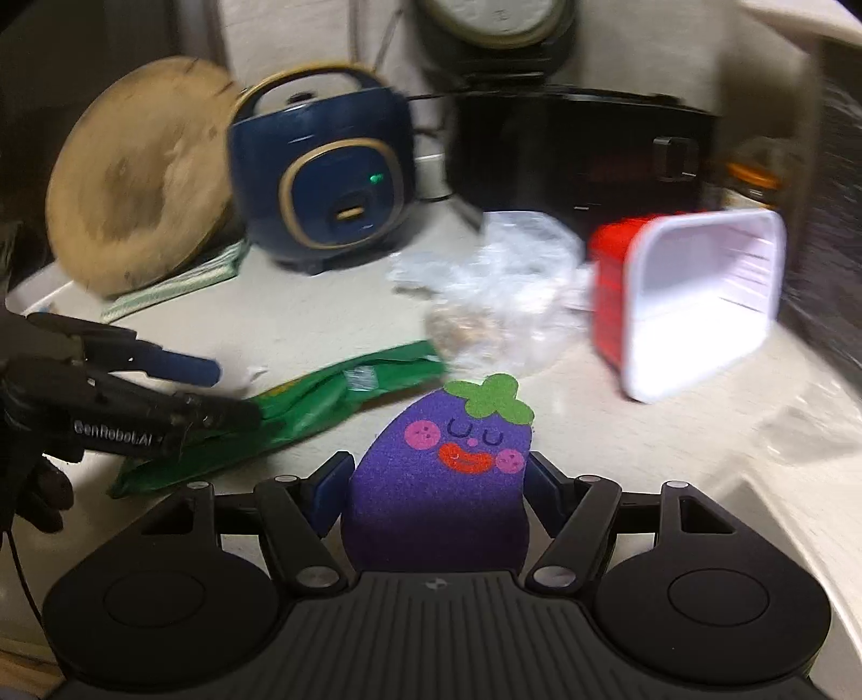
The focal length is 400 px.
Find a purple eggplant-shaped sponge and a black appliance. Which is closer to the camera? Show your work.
Purple eggplant-shaped sponge: at (447, 469), depth ~ 12.1 cm
Black appliance: at (582, 151), depth ~ 27.2 cm
Comparison: 12.1 < 27.2
Closer to the camera: purple eggplant-shaped sponge
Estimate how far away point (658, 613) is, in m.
0.04
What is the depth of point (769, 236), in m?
0.22
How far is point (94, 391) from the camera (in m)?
0.12
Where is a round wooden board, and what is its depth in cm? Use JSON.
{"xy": [135, 178], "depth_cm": 40.2}
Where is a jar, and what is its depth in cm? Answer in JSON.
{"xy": [749, 178], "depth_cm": 28.7}
